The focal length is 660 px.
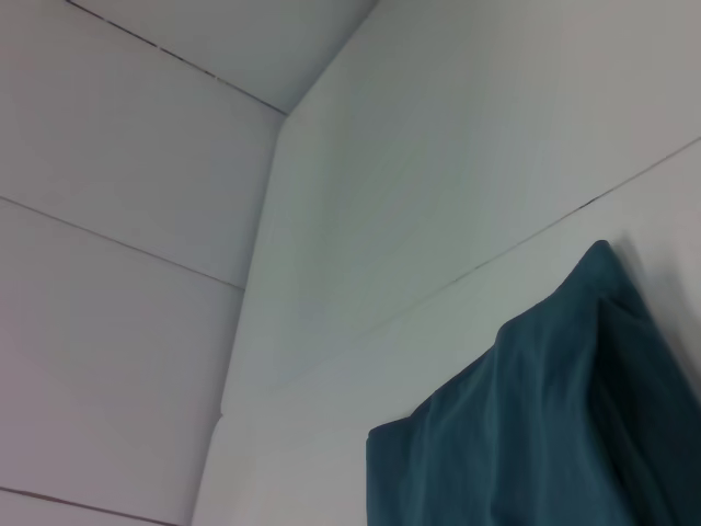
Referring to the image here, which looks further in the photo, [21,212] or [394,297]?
[21,212]

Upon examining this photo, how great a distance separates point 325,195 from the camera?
943mm

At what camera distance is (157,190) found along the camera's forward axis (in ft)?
3.61

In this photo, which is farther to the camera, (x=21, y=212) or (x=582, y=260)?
(x=21, y=212)

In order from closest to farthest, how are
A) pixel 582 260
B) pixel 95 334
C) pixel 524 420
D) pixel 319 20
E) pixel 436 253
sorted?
pixel 524 420, pixel 582 260, pixel 436 253, pixel 95 334, pixel 319 20

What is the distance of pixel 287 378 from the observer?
2.696 feet

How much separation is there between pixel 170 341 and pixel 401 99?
508 millimetres

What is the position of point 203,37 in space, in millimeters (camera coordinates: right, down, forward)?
(-267, -395, 1160)

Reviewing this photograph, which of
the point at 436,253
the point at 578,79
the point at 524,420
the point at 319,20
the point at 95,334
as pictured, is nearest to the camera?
the point at 524,420

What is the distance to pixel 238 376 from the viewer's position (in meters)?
0.99

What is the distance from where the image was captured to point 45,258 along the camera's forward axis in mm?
966

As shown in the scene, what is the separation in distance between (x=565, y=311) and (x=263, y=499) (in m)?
0.50

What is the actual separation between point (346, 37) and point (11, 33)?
1.747 ft

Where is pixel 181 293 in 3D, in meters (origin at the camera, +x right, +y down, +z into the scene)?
(-0.280, 0.045, 1.059)

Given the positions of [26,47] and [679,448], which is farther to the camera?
[26,47]

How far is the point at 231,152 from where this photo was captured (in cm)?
120.7

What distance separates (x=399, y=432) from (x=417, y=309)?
113 mm

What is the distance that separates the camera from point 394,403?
584 millimetres

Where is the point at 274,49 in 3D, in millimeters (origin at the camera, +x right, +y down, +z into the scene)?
(-145, -378, 1169)

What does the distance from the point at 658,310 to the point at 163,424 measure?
77.5cm

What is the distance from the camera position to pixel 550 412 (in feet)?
1.12

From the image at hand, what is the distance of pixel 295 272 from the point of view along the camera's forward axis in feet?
3.08

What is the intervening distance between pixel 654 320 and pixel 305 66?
37.13 inches
